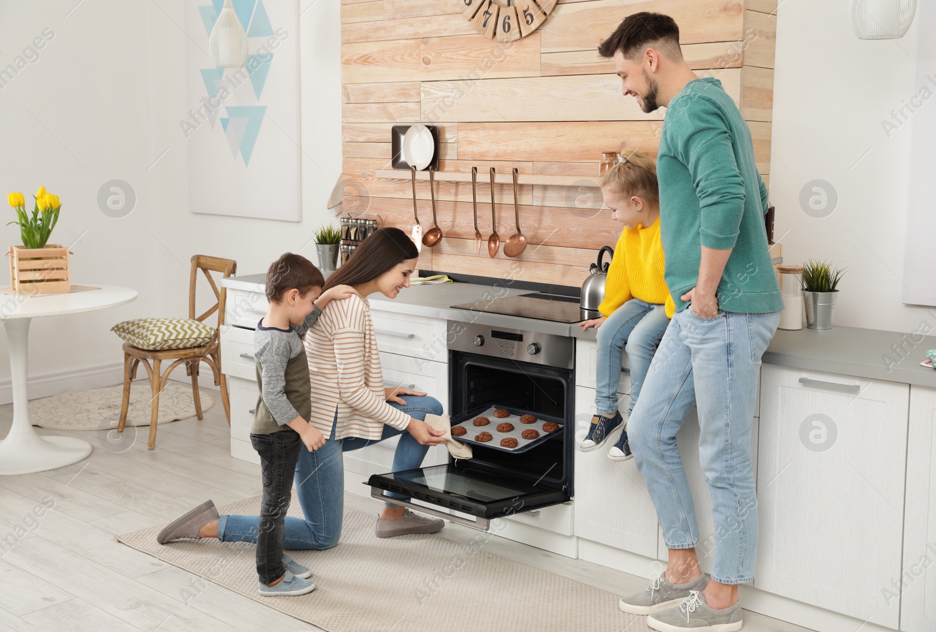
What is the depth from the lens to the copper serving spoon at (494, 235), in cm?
344.9
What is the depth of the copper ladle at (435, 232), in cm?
363.7
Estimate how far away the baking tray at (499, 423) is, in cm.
286.5
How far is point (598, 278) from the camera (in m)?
2.77
